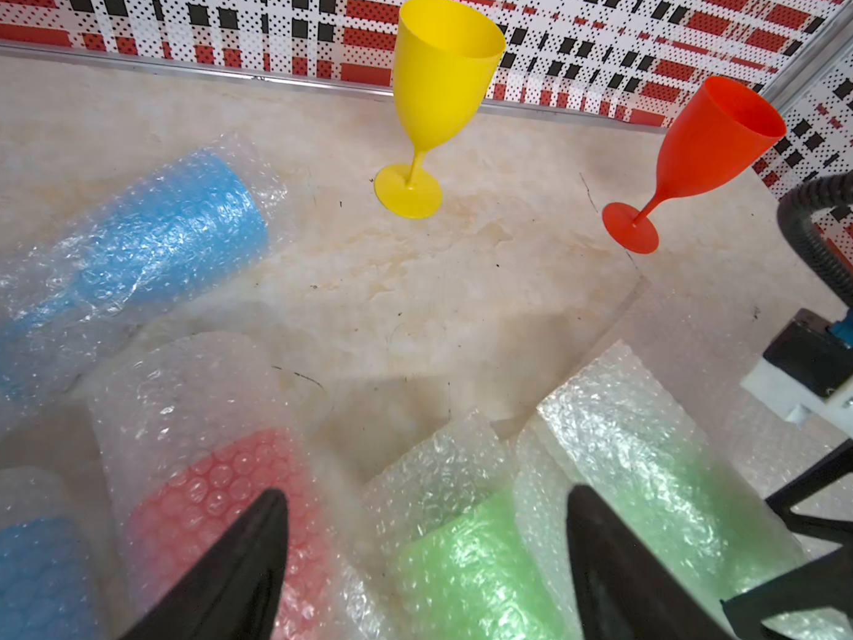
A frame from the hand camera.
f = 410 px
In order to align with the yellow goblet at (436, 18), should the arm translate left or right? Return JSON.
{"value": "right"}
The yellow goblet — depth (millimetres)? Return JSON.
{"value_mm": 343}
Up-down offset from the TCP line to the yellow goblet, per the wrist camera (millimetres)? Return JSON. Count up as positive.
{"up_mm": 110}
